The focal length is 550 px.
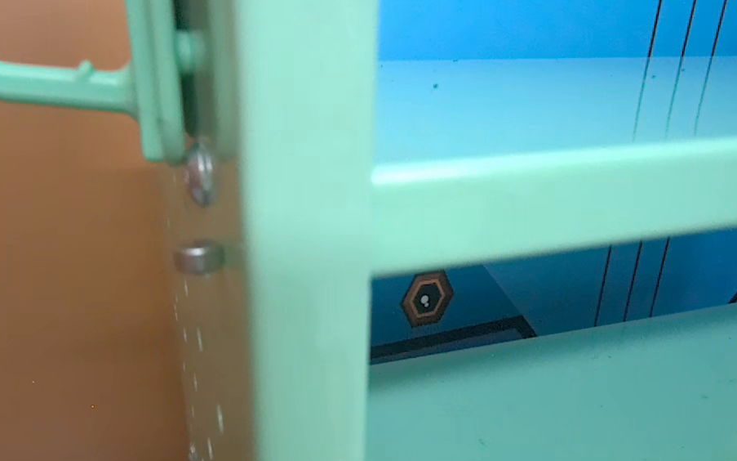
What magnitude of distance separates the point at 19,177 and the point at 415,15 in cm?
25.5

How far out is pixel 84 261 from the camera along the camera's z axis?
1.004 feet

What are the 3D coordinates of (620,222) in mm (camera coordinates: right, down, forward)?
(32, -1, 75)

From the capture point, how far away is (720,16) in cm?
49.8

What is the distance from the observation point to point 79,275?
0.307 metres

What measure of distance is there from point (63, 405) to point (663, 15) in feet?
1.681

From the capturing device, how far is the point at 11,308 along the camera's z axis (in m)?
0.294

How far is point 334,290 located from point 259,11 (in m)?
0.025

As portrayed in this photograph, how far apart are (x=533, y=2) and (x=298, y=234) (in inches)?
15.80

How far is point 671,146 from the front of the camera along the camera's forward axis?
7.7 centimetres

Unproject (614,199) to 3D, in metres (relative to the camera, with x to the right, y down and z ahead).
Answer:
(0.030, -0.003, 0.074)

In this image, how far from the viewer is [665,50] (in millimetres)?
479

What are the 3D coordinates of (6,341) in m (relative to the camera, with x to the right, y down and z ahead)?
(-0.215, 0.061, 0.297)

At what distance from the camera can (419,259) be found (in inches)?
2.49

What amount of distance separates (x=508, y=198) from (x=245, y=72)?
35 mm

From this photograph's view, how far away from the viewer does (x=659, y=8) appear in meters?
0.463

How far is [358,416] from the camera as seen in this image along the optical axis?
0.059 m
